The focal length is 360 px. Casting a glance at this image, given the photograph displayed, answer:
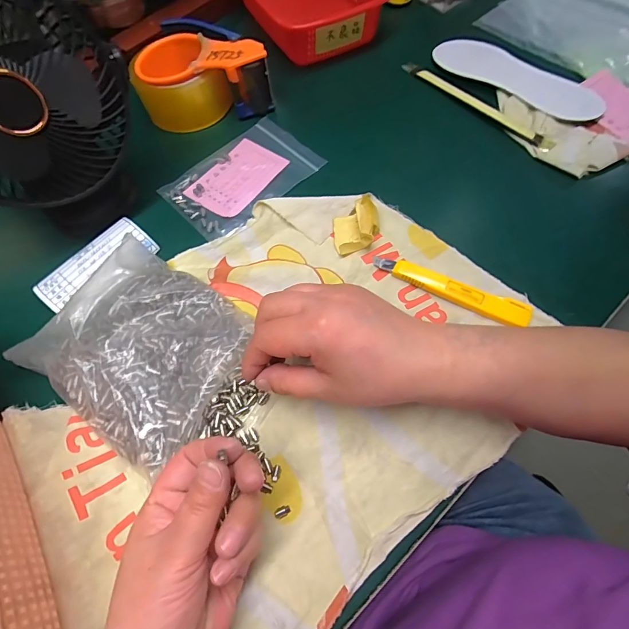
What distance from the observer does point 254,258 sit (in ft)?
1.095

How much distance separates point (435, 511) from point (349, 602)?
0.248 ft

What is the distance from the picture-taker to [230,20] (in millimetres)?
504

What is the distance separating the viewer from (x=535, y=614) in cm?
19.9

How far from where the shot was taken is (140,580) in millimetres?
173

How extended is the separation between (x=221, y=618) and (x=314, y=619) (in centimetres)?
5.9

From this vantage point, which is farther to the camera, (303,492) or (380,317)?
(303,492)

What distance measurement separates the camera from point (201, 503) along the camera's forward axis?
0.181 metres

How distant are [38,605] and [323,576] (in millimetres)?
160

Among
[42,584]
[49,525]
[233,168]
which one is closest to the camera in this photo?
[42,584]

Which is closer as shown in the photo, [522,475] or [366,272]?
[366,272]

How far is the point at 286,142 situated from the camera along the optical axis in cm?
40.0

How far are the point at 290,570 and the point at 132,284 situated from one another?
0.839ft

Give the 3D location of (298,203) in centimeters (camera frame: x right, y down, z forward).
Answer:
(-1.5, -10.4, 33.9)

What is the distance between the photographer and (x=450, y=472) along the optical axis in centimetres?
24.7

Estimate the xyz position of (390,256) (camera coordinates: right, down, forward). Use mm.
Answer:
(68, -52, 325)

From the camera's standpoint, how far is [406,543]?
23.3cm

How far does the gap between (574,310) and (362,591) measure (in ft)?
1.313

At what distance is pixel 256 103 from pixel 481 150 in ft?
0.889

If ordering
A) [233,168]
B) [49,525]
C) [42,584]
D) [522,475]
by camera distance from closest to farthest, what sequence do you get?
[42,584]
[49,525]
[233,168]
[522,475]

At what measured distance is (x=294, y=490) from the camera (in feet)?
0.815

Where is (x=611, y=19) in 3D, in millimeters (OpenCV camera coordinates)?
(414, -412, 502)

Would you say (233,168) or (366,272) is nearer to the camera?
(366,272)
